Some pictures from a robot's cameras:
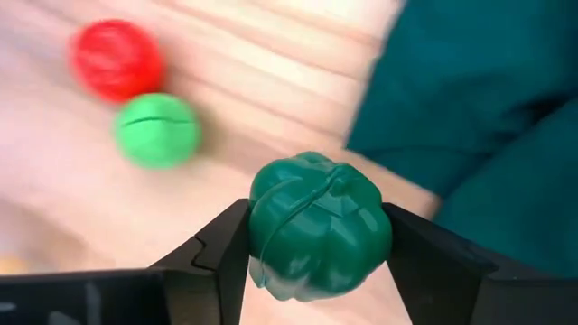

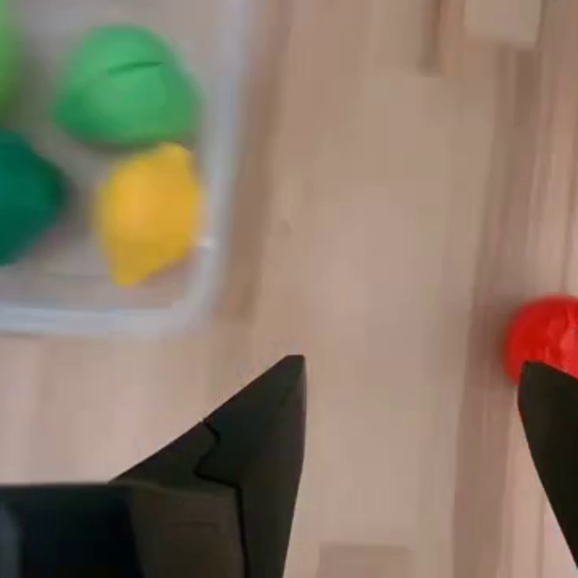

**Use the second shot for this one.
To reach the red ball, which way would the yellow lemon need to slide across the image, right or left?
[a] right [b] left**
[a]

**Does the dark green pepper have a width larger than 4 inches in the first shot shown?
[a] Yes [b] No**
[b]

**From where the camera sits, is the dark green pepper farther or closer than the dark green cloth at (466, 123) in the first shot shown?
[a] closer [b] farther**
[a]

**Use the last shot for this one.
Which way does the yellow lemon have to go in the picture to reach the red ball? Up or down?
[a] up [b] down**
[b]

